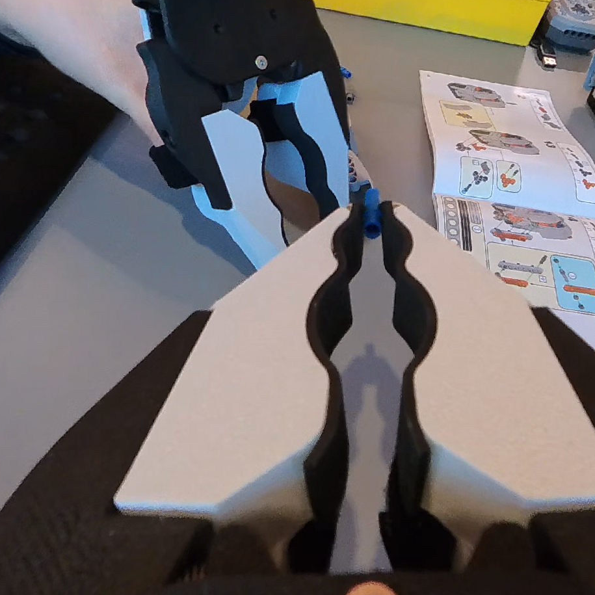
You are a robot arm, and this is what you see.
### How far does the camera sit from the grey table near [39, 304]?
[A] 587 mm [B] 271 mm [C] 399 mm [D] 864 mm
[B]

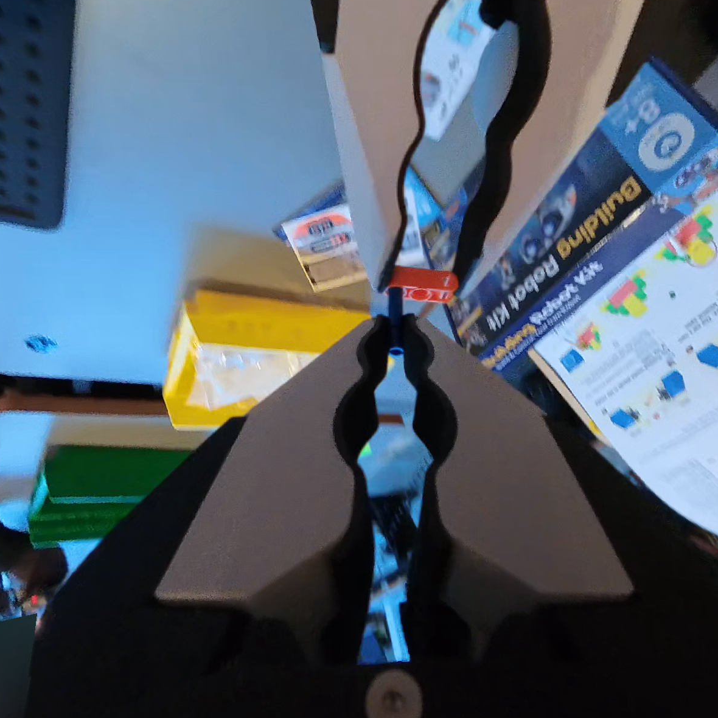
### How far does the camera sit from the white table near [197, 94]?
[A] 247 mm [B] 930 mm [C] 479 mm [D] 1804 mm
[C]

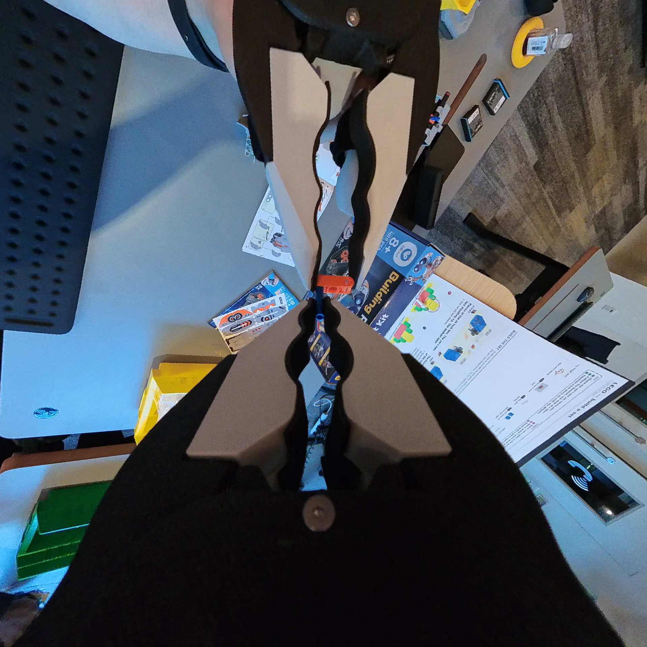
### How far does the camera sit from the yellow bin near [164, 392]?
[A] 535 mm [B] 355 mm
[A]

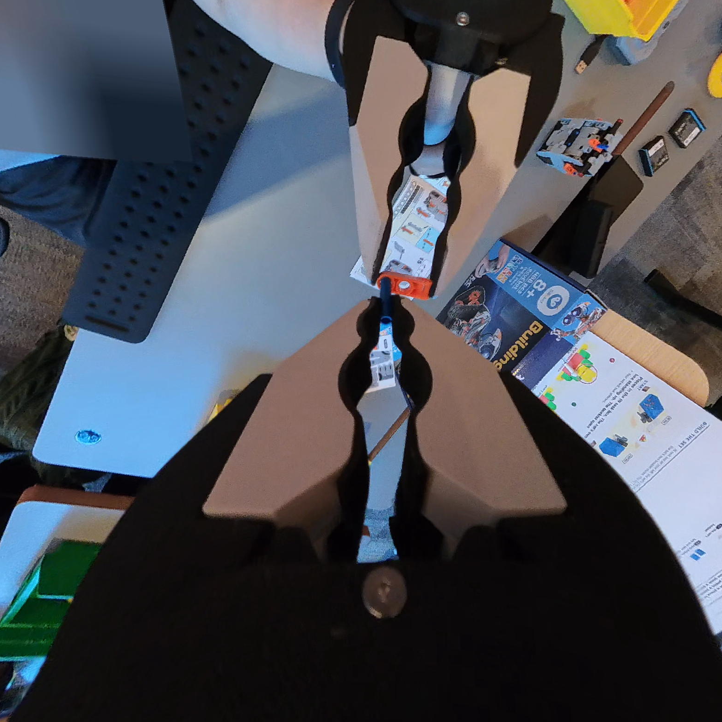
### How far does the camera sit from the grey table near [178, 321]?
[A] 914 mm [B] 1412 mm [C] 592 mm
[C]

